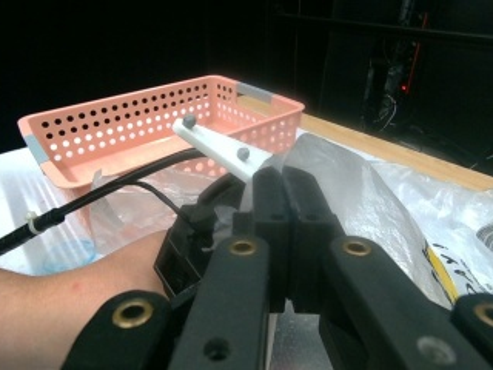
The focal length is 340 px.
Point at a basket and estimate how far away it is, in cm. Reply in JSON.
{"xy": [110, 134], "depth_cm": 47.6}
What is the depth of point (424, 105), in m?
1.790
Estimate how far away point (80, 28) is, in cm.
102.3
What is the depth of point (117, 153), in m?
0.490
